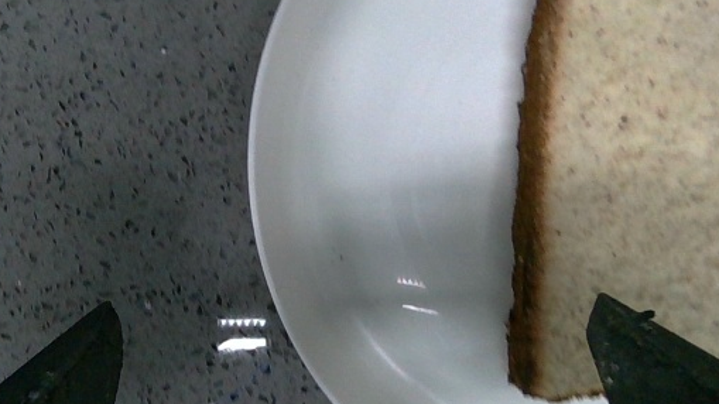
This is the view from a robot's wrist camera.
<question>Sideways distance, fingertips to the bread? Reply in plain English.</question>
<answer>My estimate is 6.9 centimeters to the right.</answer>
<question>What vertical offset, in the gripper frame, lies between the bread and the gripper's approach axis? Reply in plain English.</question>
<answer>Estimate: 0.5 centimeters up.</answer>
